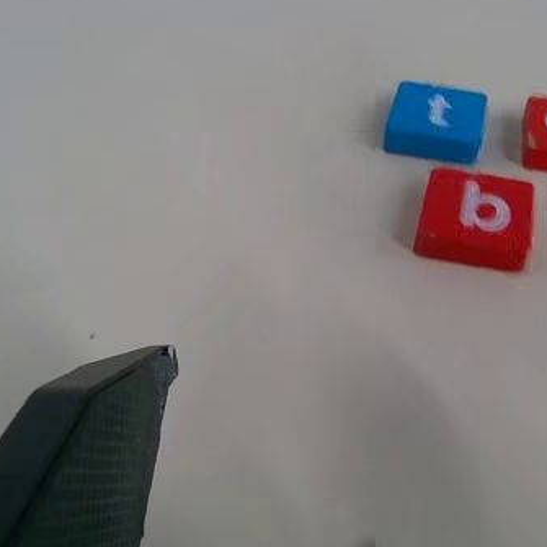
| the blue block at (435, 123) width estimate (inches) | 1.2 |
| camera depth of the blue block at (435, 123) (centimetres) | 20.2 |
